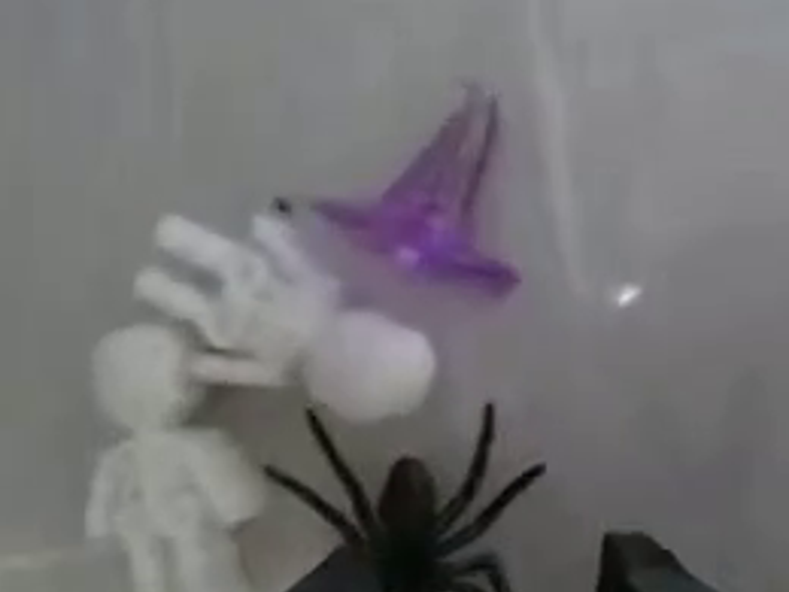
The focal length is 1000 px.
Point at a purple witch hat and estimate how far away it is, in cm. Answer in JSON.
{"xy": [426, 207], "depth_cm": 10.8}
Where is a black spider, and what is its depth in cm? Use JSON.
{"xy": [420, 538], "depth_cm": 11.2}
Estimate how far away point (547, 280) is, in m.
0.11
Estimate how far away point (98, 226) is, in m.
0.12
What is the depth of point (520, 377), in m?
0.11
